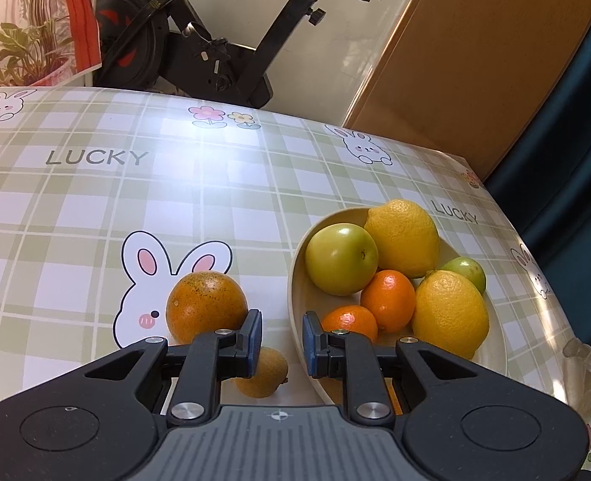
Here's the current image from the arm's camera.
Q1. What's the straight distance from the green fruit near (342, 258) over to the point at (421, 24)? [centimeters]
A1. 47.5 cm

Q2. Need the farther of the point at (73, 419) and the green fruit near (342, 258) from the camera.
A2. The green fruit near (342, 258)

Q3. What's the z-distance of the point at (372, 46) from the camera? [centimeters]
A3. 108.6 cm

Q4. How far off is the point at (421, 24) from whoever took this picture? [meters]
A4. 0.409 m

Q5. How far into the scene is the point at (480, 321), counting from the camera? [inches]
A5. 6.9 in

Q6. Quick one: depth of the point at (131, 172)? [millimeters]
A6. 222 mm

